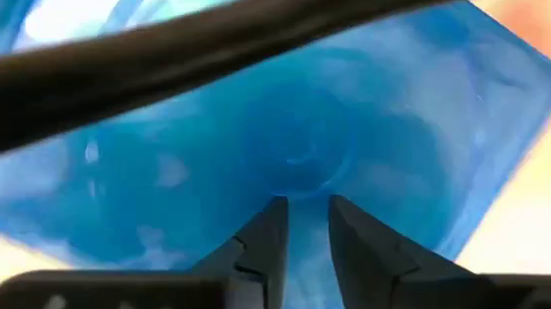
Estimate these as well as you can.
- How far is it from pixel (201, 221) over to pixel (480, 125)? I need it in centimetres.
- I'd say 9.1 centimetres.
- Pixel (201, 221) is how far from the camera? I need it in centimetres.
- 9.8 centimetres or so.
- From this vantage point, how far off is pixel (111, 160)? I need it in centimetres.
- Looks like 9.0 centimetres.
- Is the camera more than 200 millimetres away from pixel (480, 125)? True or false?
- false
